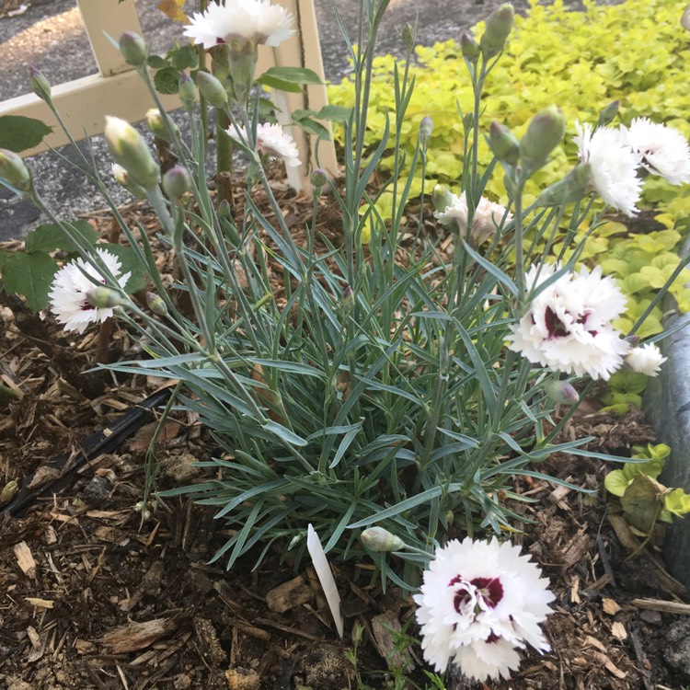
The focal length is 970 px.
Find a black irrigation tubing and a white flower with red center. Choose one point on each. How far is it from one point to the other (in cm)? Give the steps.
Black irrigation tubing: at (86, 453), depth ≈ 47.3 cm
White flower with red center: at (480, 607), depth ≈ 29.6 cm
Gap across the image ≈ 16.9 cm
Depth gap = 47.3 - 29.6 = 17.7 cm
Total distance = sqrt(gap across the image^2 + depth gap^2) = sqrt(16.9^2 + 17.7^2) = 24.5 cm
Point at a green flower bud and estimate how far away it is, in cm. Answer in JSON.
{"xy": [132, 152], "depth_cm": 27.6}
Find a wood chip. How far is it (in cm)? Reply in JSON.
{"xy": [137, 635], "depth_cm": 40.9}
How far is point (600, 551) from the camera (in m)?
0.449
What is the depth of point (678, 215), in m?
0.581
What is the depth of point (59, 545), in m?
0.445
